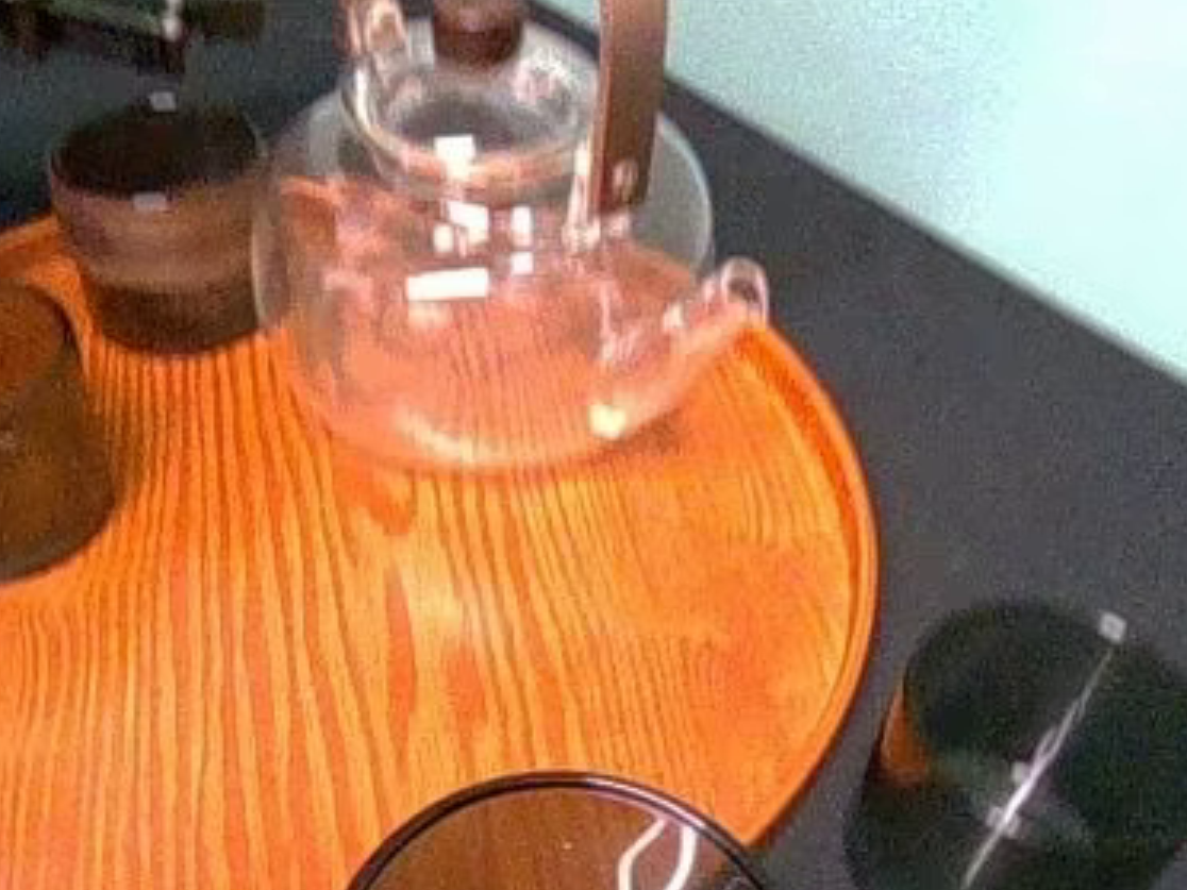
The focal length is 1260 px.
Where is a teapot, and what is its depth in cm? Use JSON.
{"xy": [492, 288], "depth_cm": 33.9}
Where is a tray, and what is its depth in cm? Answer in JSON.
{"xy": [68, 789], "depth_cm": 30.7}
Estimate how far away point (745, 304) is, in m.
0.317
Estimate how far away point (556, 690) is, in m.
0.333
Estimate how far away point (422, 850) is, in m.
0.185
